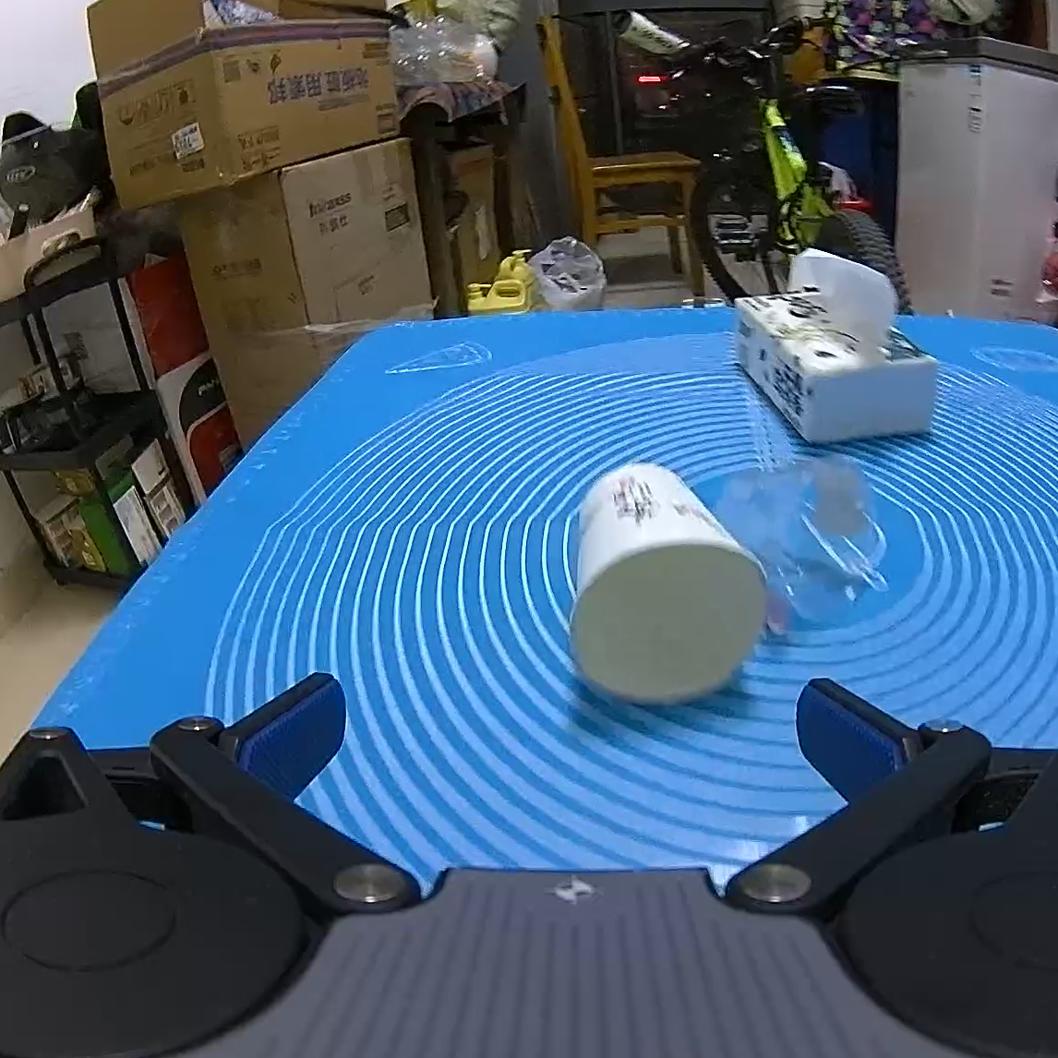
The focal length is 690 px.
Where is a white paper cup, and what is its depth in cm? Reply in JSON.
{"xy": [663, 584], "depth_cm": 22.1}
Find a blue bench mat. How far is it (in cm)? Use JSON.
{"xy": [409, 506], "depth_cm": 36.9}
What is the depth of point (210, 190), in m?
0.776
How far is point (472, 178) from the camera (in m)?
1.542
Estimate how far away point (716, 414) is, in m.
0.428
